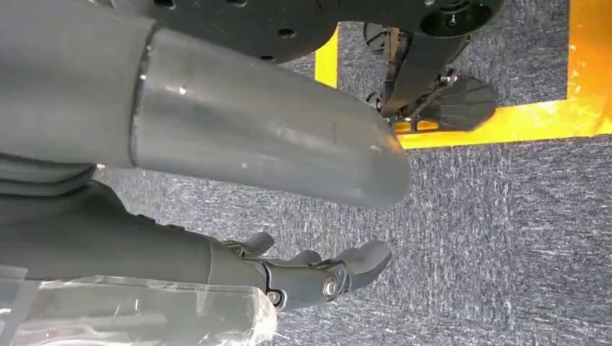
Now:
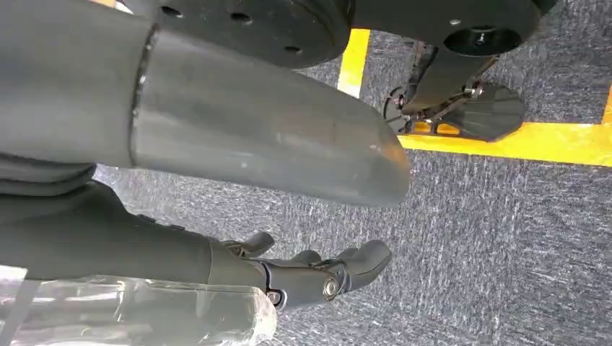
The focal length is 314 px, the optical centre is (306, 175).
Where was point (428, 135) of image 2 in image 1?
[409, 133]
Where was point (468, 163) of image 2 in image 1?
[452, 155]
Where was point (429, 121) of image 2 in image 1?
[408, 119]
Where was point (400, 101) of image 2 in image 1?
[377, 105]
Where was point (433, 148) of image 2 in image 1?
[416, 145]
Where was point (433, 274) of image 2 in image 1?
[438, 269]
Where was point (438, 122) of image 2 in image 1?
[417, 120]
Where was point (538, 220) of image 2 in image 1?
[529, 198]
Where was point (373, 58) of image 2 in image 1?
[344, 70]
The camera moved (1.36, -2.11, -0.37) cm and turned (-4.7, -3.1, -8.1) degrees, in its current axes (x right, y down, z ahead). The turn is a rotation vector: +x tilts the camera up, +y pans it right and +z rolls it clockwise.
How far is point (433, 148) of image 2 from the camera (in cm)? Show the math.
Same point in image 1: (416, 145)
Lens distortion: small
Without the rotation = (416, 145) rotated by (4.7, 3.1, 8.1) degrees = (442, 136)
Parallax in y = 136 - 148 = -12 px
Pixels from centre = 136 - 175 = -39 px
Depth = (focal length * move down - pixels from centre * move ahead) / parallax = (314 * (-2.11) - (-39) * (-0.37)) / (-12) = (-662.54 - 14.43) / (-12) = -676.97 / (-12) = 56.4 cm
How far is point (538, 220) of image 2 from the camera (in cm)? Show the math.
Same point in image 1: (529, 198)
Lens distortion: small
Without the rotation = (529, 198) rotated by (4.7, 3.1, 8.1) degrees = (550, 206)
Parallax in y = 206 - 220 = -14 px
Pixels from centre = 206 - 175 = 31 px
Depth = (focal length * move down - pixels from centre * move ahead) / parallax = (314 * (-2.11) - 31 * (-0.37)) / (-14) = (-662.54 - (-11.47)) / (-14) = -651.07 / (-14) = 46.5 cm
